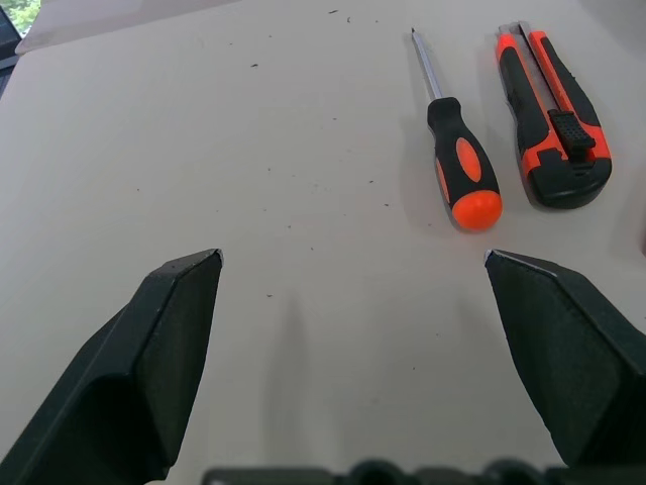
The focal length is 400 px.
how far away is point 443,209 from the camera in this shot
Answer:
0.190 m
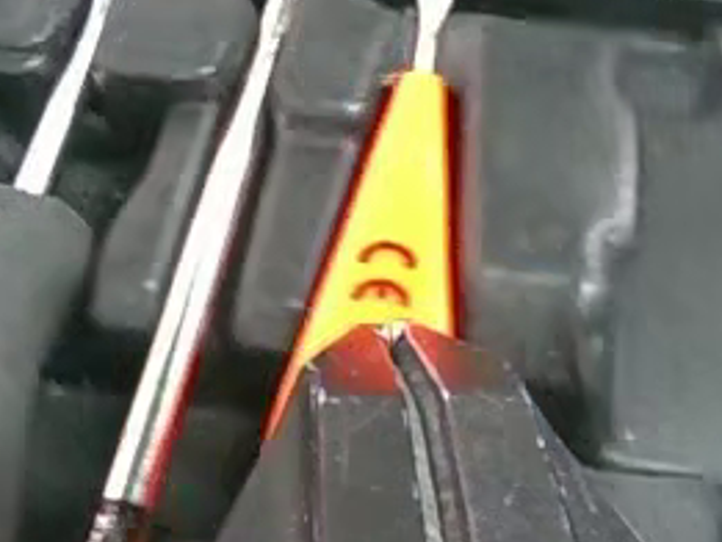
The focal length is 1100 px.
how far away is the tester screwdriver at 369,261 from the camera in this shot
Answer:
0.113 m
